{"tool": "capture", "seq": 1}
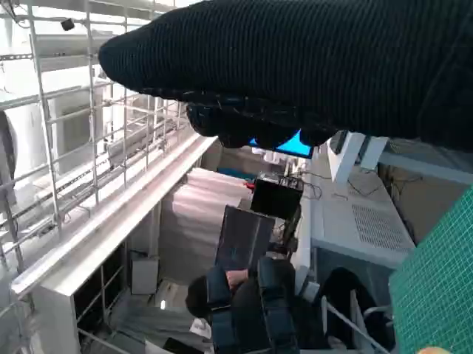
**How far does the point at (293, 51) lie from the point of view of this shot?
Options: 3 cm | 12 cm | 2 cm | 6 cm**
6 cm

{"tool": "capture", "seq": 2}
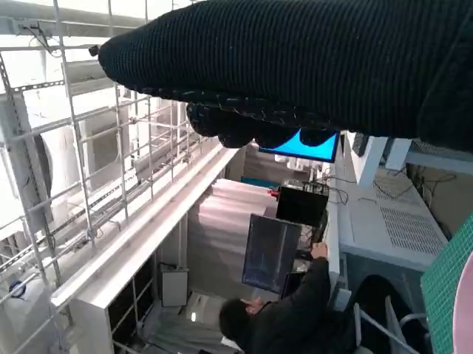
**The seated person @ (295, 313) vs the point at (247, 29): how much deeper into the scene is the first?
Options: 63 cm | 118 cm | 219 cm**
118 cm

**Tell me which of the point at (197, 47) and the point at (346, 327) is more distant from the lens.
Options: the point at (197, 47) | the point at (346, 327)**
the point at (346, 327)

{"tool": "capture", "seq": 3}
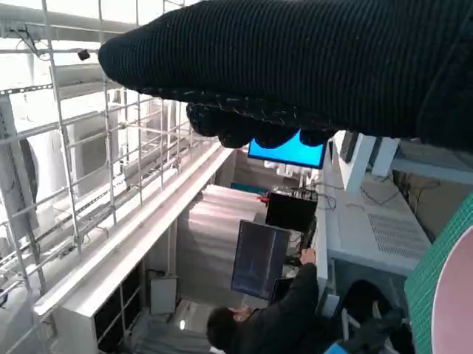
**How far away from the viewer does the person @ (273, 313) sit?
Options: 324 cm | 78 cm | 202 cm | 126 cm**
126 cm

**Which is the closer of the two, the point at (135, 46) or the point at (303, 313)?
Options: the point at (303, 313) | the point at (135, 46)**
the point at (135, 46)

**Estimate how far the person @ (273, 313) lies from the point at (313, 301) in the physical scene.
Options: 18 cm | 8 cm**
18 cm

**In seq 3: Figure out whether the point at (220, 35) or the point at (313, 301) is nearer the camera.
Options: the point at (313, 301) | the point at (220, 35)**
the point at (220, 35)

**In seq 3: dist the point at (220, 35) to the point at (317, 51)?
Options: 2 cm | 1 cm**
2 cm

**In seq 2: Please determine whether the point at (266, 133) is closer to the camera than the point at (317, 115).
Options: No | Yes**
No

